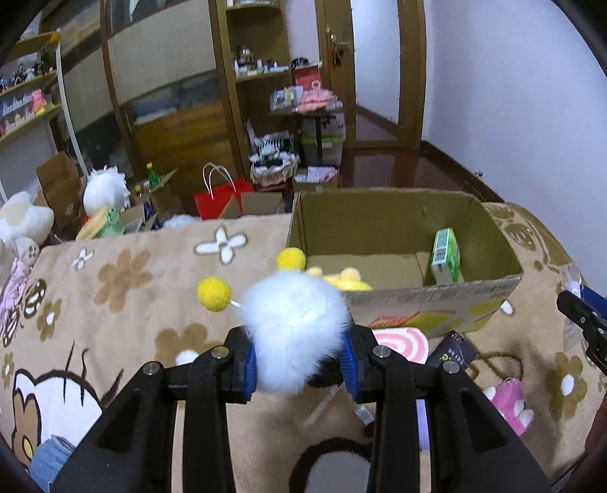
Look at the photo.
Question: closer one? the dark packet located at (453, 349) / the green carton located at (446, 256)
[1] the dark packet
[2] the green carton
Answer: [1] the dark packet

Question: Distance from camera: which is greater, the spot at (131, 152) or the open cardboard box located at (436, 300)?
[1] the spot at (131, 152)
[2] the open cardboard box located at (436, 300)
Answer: [1] the spot at (131, 152)

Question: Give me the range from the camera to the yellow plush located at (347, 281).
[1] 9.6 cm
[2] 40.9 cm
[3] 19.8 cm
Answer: [3] 19.8 cm

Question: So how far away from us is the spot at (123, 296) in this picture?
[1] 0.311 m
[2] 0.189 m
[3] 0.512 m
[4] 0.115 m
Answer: [1] 0.311 m

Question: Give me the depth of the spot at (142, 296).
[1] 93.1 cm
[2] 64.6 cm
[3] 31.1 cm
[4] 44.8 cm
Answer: [3] 31.1 cm

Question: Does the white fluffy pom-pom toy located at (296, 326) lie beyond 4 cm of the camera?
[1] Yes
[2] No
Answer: [1] Yes

